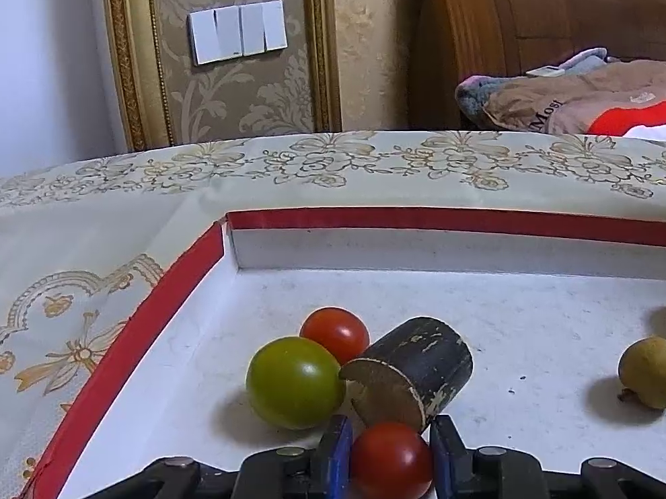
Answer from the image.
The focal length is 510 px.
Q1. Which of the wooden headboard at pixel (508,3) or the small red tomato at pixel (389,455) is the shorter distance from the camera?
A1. small red tomato

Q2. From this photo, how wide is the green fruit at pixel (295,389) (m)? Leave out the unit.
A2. 0.033

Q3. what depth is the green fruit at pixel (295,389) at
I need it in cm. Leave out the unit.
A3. 16.6

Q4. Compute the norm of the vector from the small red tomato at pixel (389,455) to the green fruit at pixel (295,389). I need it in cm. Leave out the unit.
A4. 4.3

